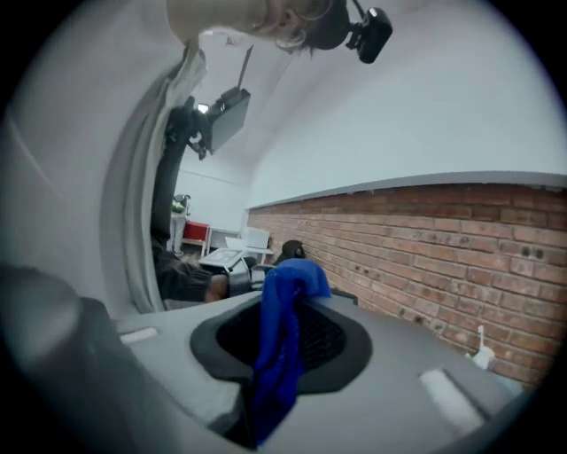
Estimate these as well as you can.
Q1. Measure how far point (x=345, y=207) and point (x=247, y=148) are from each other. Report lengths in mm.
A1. About 3547 millimeters.

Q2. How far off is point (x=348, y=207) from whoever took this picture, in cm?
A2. About 86.8 centimeters.

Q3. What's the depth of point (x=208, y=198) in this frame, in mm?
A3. About 3396 millimeters.

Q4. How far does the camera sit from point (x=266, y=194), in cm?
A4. About 214.1 centimeters.

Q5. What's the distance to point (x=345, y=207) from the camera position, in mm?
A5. About 895 millimeters.

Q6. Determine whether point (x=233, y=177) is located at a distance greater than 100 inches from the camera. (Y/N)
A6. Y.

